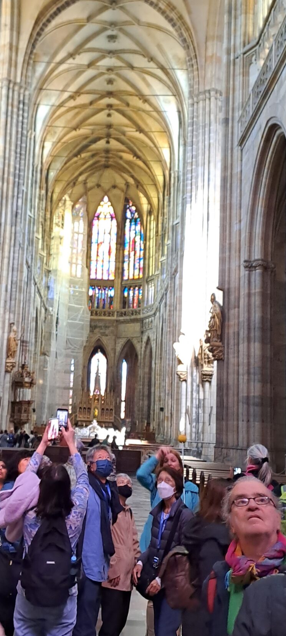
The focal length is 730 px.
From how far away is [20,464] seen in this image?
5.23 m

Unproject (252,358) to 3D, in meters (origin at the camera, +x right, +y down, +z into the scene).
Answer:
(2.19, 0.80, 14.72)

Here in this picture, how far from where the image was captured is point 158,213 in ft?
148

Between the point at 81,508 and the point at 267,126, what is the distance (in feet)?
36.9

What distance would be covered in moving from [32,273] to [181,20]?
13.6 meters

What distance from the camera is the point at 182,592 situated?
3.42 m

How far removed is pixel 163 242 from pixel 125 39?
13077 millimetres

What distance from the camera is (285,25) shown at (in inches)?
504

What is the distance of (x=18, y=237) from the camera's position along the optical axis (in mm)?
27002

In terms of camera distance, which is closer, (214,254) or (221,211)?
(221,211)

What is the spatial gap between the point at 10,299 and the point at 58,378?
2137 cm

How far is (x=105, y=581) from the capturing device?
5071 mm

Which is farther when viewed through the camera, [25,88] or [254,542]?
[25,88]

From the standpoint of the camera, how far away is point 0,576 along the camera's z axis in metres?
4.71

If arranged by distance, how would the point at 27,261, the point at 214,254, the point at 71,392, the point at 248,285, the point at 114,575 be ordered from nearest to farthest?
1. the point at 114,575
2. the point at 248,285
3. the point at 214,254
4. the point at 27,261
5. the point at 71,392

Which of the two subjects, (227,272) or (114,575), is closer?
(114,575)

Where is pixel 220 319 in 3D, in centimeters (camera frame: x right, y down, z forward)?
(175, 3, 1657)

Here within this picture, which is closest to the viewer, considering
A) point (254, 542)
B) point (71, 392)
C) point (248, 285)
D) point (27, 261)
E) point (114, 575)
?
point (254, 542)

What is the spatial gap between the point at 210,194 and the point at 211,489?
2147 centimetres

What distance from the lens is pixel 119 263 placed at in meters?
51.8

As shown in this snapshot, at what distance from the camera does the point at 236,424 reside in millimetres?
15443

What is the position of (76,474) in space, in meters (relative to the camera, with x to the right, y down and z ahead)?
(-0.38, 0.90, 4.22)

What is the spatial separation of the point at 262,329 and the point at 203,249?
9.76 m
